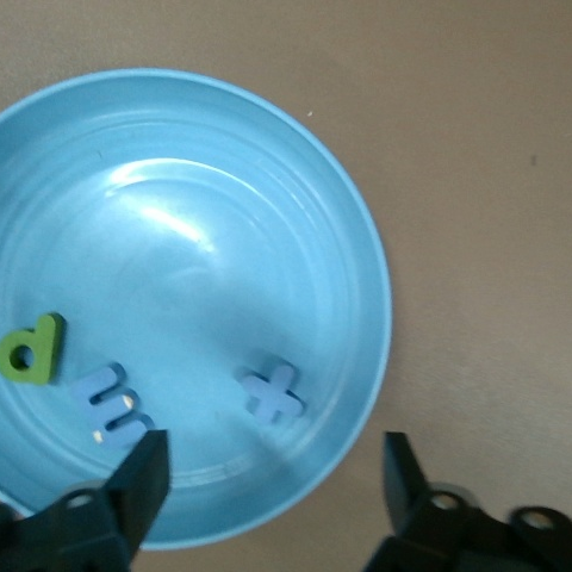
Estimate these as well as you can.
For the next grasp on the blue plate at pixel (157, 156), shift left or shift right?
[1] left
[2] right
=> 1
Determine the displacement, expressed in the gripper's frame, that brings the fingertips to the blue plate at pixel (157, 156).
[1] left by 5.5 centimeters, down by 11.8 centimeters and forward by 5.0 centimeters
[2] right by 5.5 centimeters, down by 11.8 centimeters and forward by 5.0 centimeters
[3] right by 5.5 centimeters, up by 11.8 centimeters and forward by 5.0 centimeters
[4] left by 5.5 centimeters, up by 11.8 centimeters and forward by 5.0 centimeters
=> 4
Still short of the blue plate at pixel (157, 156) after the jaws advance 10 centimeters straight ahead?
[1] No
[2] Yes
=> 1
